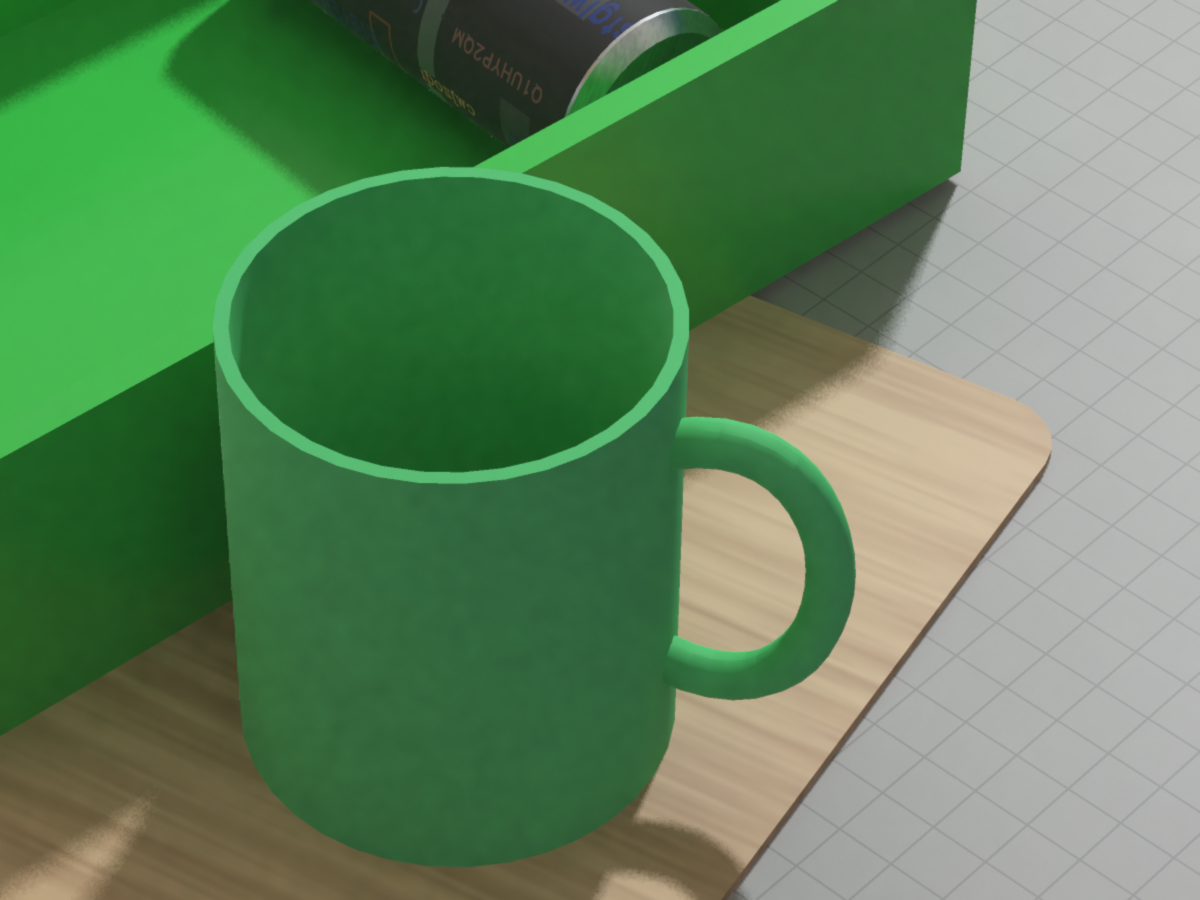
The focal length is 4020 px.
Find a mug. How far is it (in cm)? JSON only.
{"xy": [483, 589], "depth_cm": 76.1}
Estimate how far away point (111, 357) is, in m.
0.921
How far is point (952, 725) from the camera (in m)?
0.849
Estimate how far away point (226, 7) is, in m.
1.017
